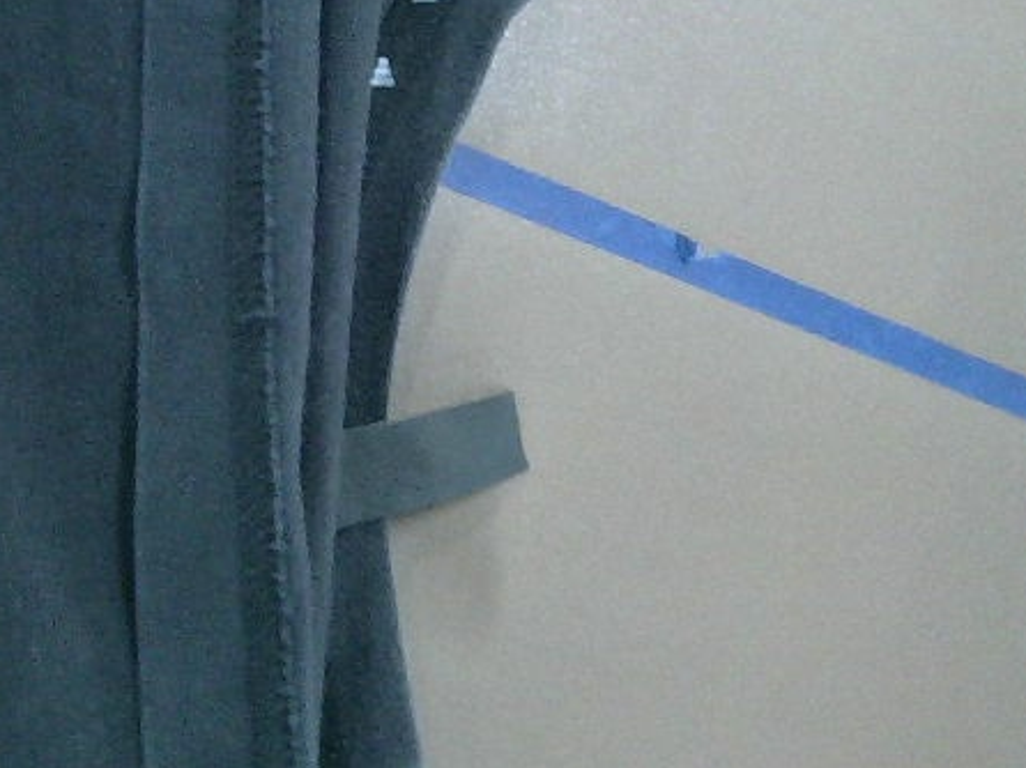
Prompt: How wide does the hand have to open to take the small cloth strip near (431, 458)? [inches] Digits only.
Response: 0.7

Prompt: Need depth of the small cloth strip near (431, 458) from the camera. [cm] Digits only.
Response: 19.4

